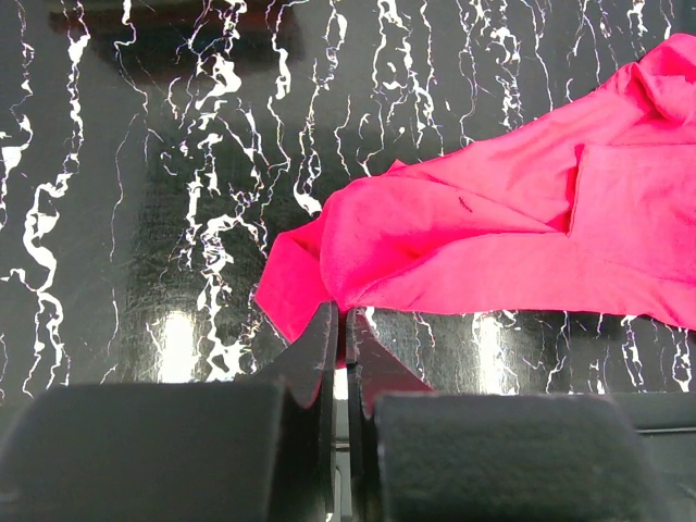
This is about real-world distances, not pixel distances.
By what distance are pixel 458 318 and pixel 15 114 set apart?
1.379 feet

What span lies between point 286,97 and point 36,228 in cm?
23.9

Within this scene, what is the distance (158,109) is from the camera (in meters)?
0.371

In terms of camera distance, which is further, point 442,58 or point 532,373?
point 442,58

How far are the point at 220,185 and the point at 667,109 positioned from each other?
47.1 cm

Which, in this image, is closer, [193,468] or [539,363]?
[193,468]

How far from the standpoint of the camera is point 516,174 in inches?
16.34

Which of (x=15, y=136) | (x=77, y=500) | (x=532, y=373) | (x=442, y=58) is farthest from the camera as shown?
(x=442, y=58)

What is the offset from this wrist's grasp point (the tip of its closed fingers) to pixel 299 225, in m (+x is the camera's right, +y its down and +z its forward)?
(-0.043, -0.055, 0.233)

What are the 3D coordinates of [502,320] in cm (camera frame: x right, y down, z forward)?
(14.9, 5.4, 41.2)

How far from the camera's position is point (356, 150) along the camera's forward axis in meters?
0.405

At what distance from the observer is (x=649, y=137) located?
46.4 centimetres

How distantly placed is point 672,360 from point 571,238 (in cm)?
18.0

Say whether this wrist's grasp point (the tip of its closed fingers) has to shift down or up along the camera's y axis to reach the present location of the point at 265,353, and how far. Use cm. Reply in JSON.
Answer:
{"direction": "down", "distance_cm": 5.6}

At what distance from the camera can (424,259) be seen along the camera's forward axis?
0.354 metres

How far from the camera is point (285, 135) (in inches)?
15.44

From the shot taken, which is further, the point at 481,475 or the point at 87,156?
the point at 87,156

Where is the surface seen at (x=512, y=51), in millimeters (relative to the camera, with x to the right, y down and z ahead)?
(179, -234, 461)

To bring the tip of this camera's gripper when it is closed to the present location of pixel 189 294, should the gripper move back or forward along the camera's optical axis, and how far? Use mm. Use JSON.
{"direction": "forward", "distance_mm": 205}

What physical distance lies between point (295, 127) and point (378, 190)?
0.346ft

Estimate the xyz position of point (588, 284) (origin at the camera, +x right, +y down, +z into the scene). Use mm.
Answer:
(236, 19, 415)

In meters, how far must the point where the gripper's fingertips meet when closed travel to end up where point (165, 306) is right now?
0.250

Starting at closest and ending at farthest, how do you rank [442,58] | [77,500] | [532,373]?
[77,500], [532,373], [442,58]

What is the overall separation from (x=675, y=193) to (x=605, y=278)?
0.145m

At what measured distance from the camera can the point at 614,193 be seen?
44.1 centimetres

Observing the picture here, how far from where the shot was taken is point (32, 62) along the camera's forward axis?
0.354 metres

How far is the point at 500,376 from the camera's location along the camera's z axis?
0.403 m
